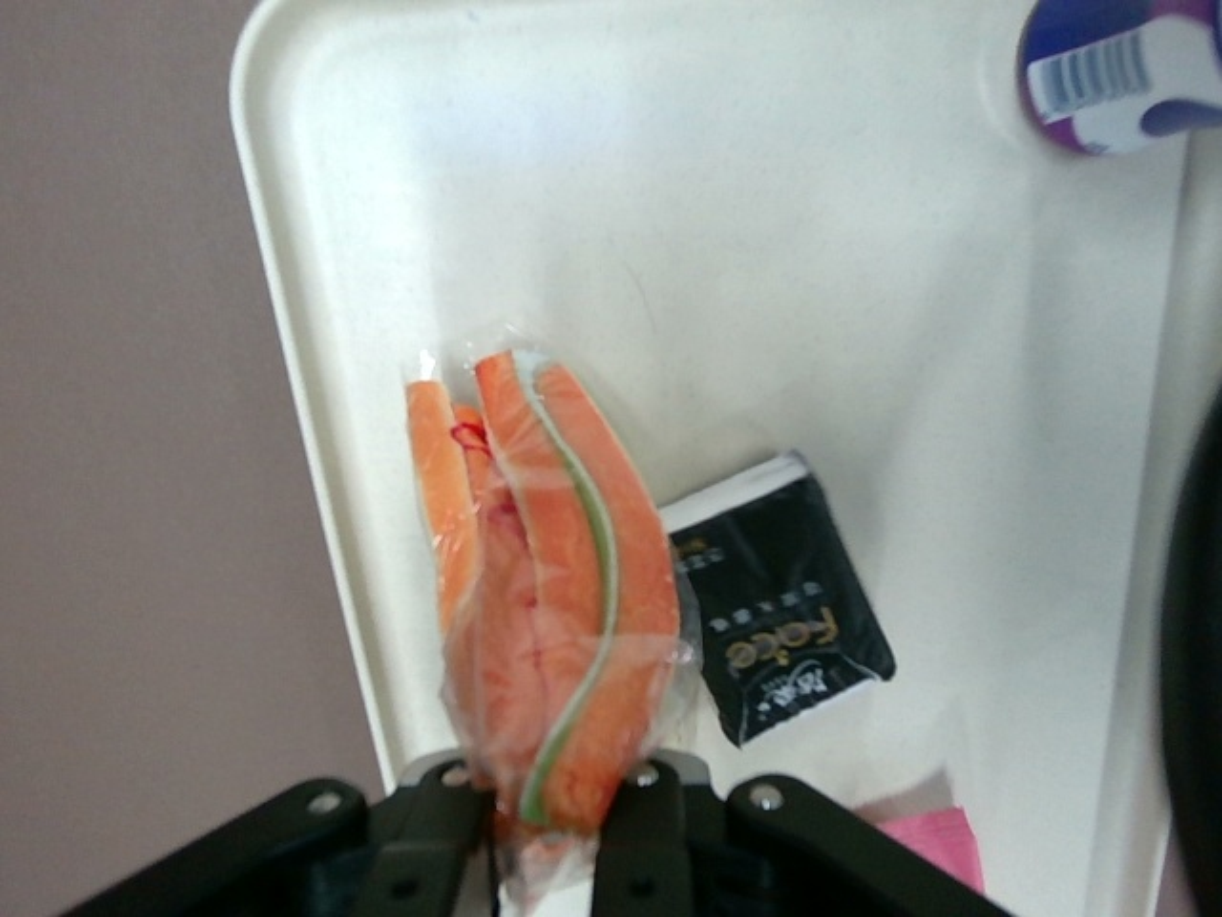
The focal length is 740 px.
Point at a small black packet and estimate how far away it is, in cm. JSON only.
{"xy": [774, 621], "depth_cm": 19.5}
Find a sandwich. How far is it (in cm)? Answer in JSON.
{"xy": [554, 593], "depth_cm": 12.9}
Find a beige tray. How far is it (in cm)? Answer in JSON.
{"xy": [631, 211], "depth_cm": 19.4}
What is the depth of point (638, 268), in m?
0.20
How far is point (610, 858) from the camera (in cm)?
8.2
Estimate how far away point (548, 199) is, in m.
0.19
